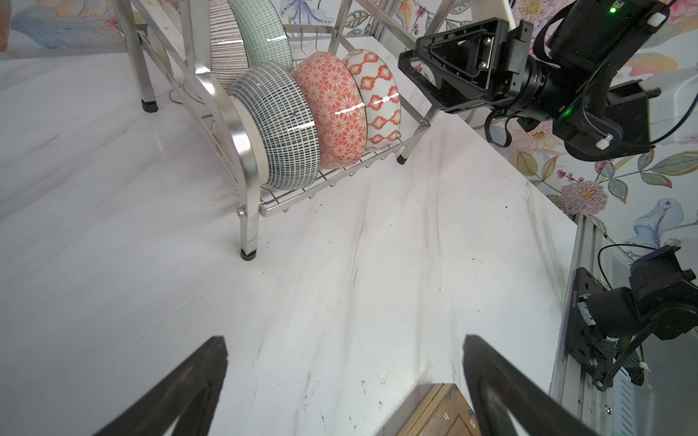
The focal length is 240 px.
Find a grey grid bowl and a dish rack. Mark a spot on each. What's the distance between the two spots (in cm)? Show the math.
Grey grid bowl: at (265, 88), depth ≈ 18.9 cm
Dish rack: at (187, 44), depth ≈ 14.9 cm
Offset across the image ≈ 3.6 cm
Depth offset = 18.9 − 14.9 = 4.0 cm
Straight-line distance = √(offset across the image² + depth offset²) = √(3.6² + 4.0²) = 5.4 cm
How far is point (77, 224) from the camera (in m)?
0.22
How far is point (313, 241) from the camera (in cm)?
30.3
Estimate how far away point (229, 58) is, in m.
0.23
